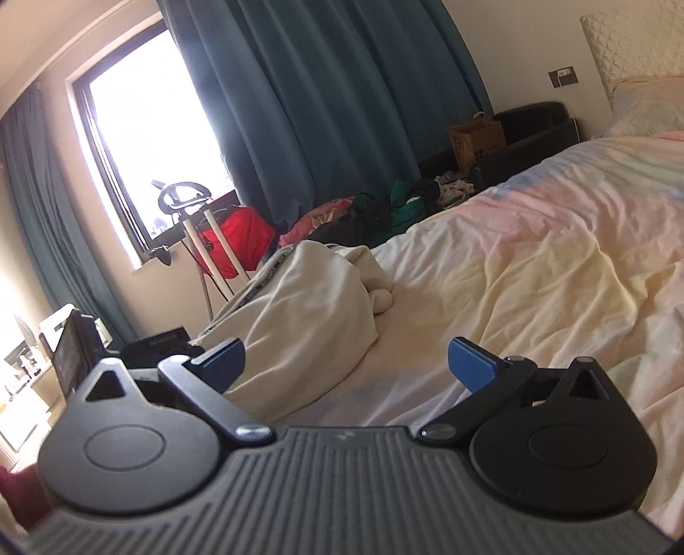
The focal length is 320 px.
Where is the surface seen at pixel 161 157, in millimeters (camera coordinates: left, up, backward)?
(1107, 643, -1583)

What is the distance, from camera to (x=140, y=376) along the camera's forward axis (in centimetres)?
7.6

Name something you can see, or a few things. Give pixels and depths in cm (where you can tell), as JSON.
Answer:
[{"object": "cream garment", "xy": [308, 316], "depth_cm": 38.9}, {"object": "window", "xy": [149, 141]}]

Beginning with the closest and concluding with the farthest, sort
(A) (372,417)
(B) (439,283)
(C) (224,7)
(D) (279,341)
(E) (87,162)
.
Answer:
1. (A) (372,417)
2. (D) (279,341)
3. (B) (439,283)
4. (C) (224,7)
5. (E) (87,162)

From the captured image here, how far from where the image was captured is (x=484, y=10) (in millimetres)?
1194

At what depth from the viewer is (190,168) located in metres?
1.63

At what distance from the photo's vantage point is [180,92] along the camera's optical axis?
148.5cm

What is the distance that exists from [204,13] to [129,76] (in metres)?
0.64

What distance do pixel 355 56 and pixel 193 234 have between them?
4.068 feet

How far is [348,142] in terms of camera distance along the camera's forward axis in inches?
62.42

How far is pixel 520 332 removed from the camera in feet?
1.05

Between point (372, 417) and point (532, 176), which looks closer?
point (372, 417)

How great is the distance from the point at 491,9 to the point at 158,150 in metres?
2.05

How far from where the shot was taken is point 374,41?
1454mm

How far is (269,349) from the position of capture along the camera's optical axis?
365 millimetres

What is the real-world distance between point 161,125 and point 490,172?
176.8 centimetres

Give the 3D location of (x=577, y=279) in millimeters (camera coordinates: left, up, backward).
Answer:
(-295, -18, -335)

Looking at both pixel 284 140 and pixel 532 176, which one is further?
pixel 284 140
